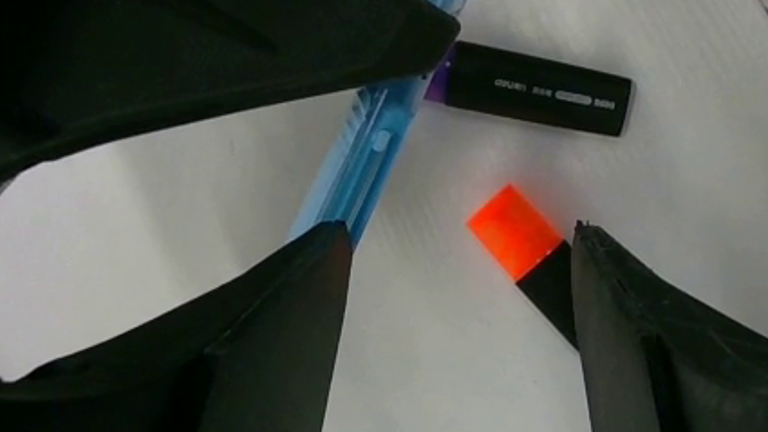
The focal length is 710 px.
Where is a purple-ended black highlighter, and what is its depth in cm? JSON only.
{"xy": [537, 91], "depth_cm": 28.1}
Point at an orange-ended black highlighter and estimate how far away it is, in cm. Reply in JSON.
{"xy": [515, 230], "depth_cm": 28.3}
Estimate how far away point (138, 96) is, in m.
0.130
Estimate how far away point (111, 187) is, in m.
0.347
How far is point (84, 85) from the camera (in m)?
0.127
